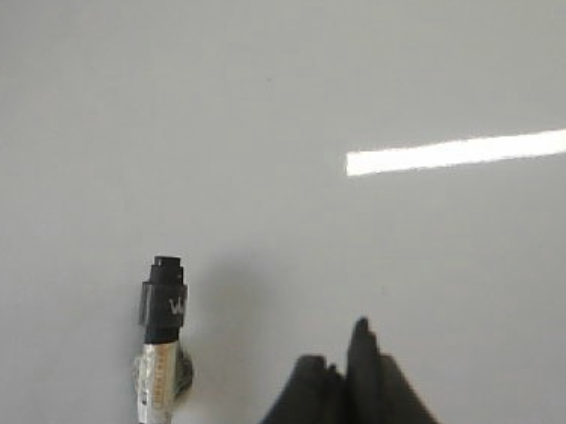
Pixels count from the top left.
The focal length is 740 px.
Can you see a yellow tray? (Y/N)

N

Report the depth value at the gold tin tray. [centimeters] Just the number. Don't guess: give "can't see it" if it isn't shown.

can't see it

what is distance between the spot at x=492, y=294 and the spot at x=267, y=312
[centimeters] Just the number.

11.9

